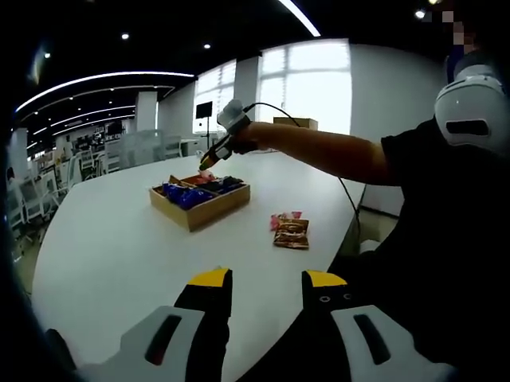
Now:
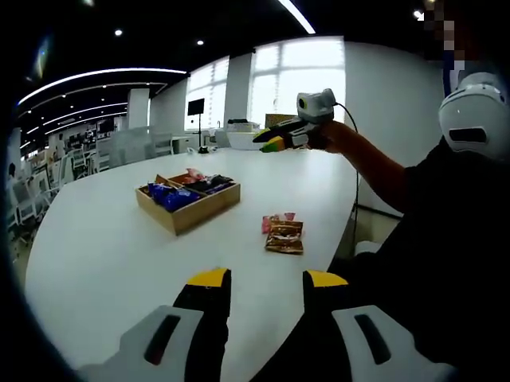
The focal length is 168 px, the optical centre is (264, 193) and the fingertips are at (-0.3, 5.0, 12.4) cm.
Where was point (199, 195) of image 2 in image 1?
[211, 195]
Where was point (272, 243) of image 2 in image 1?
[279, 239]
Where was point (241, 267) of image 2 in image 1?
[247, 264]
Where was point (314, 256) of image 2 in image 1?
[318, 252]
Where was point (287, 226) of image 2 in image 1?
[294, 224]
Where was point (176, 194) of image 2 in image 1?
[190, 193]
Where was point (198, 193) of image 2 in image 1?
[210, 193]
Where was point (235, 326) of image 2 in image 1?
[237, 324]
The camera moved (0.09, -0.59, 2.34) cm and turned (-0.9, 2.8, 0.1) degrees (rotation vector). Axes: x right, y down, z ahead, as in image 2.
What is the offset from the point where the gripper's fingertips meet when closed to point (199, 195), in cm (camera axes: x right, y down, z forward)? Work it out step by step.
Match in image 1: (211, 195)
Lens distortion: small
Corrected for the turn = (211, 195) rotated by (0.9, -2.8, -0.1) degrees = (202, 192)
Shift in x = 202 − 199 = 3 px, too small to triangulate
Depth ≈ 33.7 cm
Right of the camera ≈ -13.7 cm
Down from the camera ≈ 0.4 cm
Offset = (right, down, depth) − fingertips = (-13.7, 0.4, 33.7) − (-0.3, 5.0, 12.4) = (-13.4, -4.6, 21.3) cm
If I closed now, would that point be between the fingertips? no
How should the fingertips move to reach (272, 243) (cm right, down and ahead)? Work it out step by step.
Match in image 1: (279, 239)
Lens distortion: small
Corrected for the turn = (279, 239) rotated by (0.9, -2.8, -0.1) degrees = (271, 236)
Shift in y = 236 − 243 = -7 px, too small to triangulate
Depth ≈ 26.6 cm
Right of the camera ≈ 1.3 cm
Down from the camera ≈ 8.3 cm
Offset = (right, down, depth) − fingertips = (1.3, 8.3, 26.6) − (-0.3, 5.0, 12.4) = (1.6, 3.3, 14.2) cm
If I closed now, would that point be between the fingertips? no
